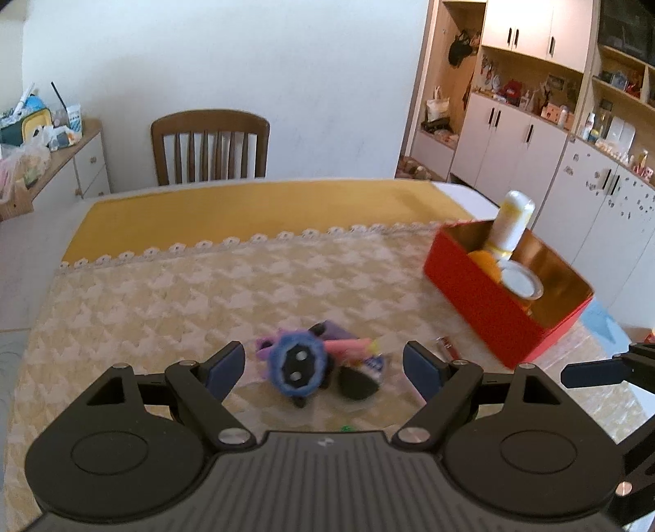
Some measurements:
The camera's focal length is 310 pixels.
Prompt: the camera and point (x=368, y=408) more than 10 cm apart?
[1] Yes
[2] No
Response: 1

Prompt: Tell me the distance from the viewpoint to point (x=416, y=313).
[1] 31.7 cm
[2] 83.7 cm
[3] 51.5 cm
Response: 1

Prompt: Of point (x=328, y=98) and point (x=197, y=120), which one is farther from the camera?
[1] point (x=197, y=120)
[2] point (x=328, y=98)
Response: 2

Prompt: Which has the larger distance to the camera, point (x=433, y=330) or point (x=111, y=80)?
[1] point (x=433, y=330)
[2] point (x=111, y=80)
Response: 2

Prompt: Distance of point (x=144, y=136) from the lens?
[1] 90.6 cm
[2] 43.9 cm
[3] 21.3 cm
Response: 1

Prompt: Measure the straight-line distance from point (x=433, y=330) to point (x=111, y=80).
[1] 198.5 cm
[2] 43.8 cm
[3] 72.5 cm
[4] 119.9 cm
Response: 4

